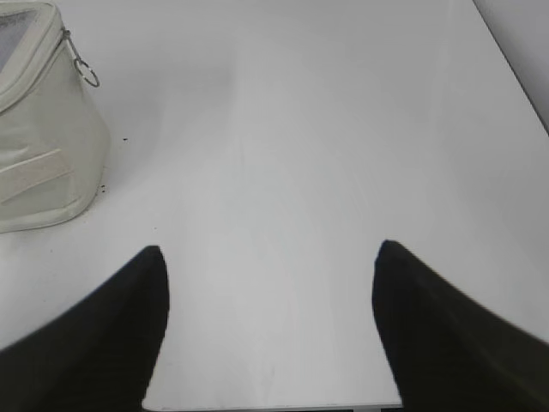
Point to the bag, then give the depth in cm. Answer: [44, 146], 32.0 cm
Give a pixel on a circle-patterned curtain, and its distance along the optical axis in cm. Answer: I can't answer that: there isn't a circle-patterned curtain in the photo.
